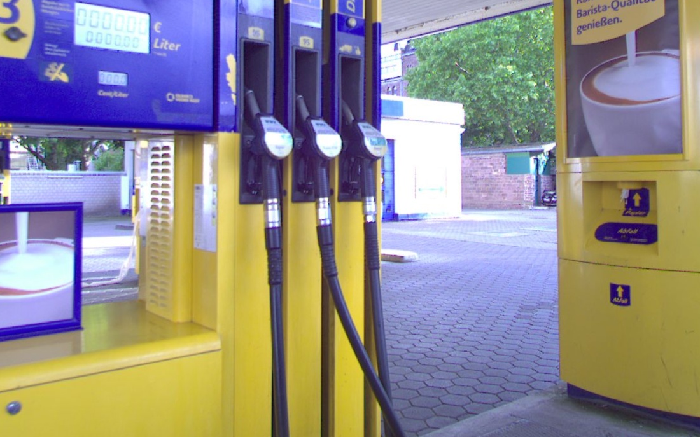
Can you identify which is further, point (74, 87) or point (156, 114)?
point (156, 114)

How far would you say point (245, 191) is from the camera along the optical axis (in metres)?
21.0

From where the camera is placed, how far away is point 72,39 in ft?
3.87

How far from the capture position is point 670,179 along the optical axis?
334cm

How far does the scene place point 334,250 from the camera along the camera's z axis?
1067cm

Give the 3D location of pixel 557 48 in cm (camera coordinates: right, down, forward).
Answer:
(128, -101, 384)

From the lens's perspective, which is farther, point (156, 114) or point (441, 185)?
point (441, 185)

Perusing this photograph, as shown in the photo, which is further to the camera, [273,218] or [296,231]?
[273,218]

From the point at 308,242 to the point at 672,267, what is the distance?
258 inches

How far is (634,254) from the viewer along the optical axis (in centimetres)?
1356

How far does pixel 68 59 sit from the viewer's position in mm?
1191

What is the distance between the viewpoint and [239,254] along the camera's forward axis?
1225cm

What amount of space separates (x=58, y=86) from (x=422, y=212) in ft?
76.9

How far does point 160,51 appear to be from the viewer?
1.30 metres

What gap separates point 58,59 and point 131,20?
0.68 ft

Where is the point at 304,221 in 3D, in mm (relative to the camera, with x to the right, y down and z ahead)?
(-767, 36, 10638)

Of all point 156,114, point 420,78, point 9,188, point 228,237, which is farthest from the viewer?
point 420,78

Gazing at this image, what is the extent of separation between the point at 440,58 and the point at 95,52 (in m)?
38.5

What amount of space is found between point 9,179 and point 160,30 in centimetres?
688

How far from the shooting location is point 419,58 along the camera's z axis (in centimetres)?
4395

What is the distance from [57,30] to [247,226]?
18.6 m

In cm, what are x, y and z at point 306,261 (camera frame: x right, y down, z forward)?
(-70, 64, 1020)

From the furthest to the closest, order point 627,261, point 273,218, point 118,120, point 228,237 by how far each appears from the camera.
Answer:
1. point 273,218
2. point 228,237
3. point 627,261
4. point 118,120
